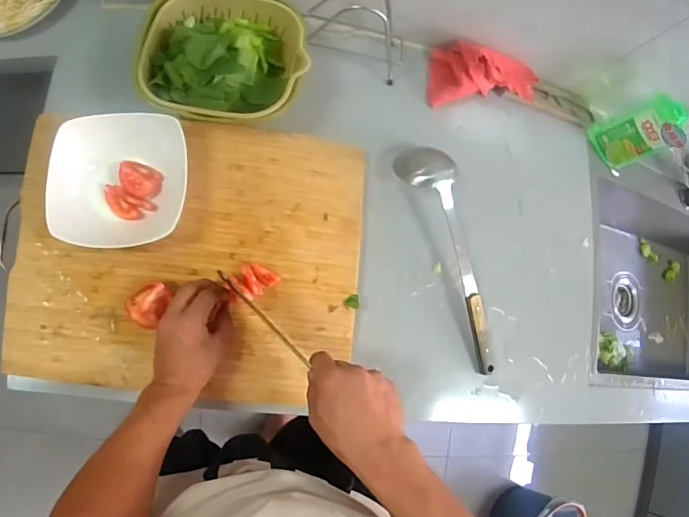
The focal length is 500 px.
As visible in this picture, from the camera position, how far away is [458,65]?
739 mm

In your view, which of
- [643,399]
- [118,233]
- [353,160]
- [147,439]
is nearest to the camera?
[147,439]

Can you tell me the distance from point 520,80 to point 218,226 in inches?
21.32

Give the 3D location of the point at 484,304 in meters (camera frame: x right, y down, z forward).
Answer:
(0.208, 0.062, 0.716)

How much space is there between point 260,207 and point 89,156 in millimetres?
226

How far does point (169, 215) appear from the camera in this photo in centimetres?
55.8

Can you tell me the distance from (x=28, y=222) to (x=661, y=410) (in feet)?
3.681

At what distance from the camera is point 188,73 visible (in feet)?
1.799

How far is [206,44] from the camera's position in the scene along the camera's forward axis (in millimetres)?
548

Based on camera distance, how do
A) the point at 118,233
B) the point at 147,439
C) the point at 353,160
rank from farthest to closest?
the point at 353,160 > the point at 118,233 > the point at 147,439

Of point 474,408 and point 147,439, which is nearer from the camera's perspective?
point 147,439

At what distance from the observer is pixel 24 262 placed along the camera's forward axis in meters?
0.533

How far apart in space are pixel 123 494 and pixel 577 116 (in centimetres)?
89.3

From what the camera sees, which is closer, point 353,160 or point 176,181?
point 176,181

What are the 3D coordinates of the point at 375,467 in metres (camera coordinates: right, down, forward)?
(0.033, 0.188, 0.425)

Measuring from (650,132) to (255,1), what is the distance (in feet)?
2.133

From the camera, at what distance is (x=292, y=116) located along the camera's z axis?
665 millimetres

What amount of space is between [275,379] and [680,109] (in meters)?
0.794

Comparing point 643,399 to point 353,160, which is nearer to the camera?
point 353,160

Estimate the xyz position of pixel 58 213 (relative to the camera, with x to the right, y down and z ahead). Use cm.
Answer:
(-32.5, -6.3, 50.6)

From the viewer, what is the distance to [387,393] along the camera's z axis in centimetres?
47.4

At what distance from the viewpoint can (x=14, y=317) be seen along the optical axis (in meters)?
0.522

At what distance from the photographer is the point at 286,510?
35.9 cm
